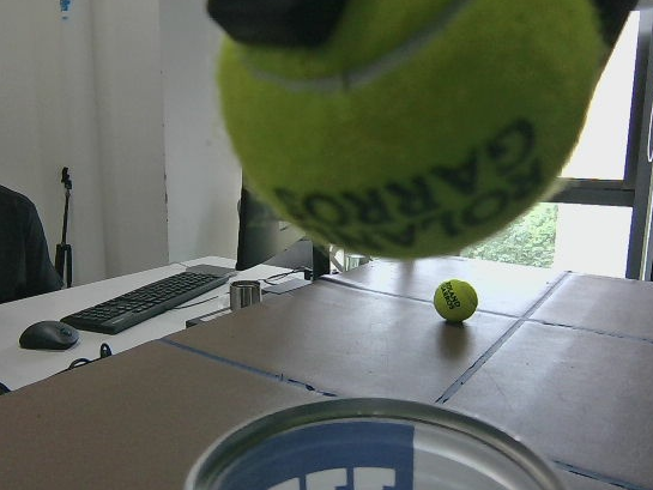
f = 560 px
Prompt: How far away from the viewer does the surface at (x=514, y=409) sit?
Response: 59.0 cm

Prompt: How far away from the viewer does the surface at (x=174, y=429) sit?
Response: 54.2 cm

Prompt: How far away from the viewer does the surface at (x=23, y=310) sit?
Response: 124.4 cm

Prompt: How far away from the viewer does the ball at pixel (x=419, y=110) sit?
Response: 13.5 cm

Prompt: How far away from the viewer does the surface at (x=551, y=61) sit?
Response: 13.2 cm

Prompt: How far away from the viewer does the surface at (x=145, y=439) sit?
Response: 52.3 cm

